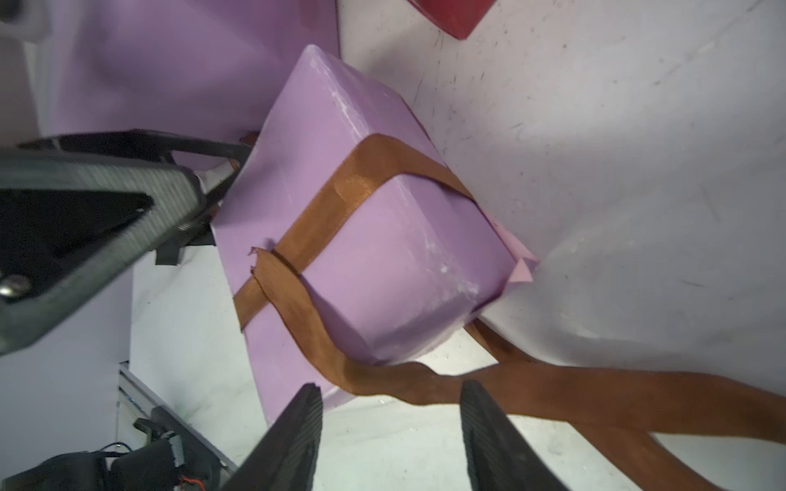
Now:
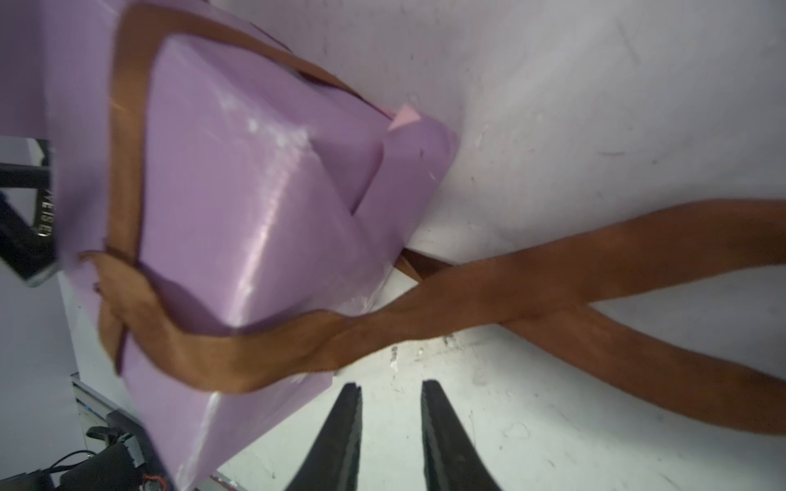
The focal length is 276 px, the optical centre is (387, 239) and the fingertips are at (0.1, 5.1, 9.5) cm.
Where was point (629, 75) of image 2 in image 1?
[711, 226]
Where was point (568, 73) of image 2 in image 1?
[658, 215]
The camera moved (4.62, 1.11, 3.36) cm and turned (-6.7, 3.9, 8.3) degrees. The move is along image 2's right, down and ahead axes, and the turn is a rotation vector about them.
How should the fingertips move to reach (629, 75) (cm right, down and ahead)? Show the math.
Match in image 1: (711, 226)
Lens distortion: small, but non-square pixels can throw off triangulation
Depth ≈ 8.4 cm
Right of the camera ≈ 7.4 cm
Down from the camera ≈ -4.7 cm
Offset = (right, down, depth) − fingertips = (7.4, -4.7, 8.4) − (0.1, 5.1, 9.5) = (7.3, -9.8, -1.1) cm
Between the fingers? no
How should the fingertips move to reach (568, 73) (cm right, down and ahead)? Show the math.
Match in image 1: (658, 215)
Lens distortion: small, but non-square pixels can throw off triangulation
Depth ≈ 9.2 cm
Right of the camera ≈ 6.0 cm
Down from the camera ≈ -5.2 cm
Offset = (right, down, depth) − fingertips = (6.0, -5.2, 9.2) − (0.1, 5.1, 9.5) = (5.9, -10.3, -0.3) cm
Between the fingers? no
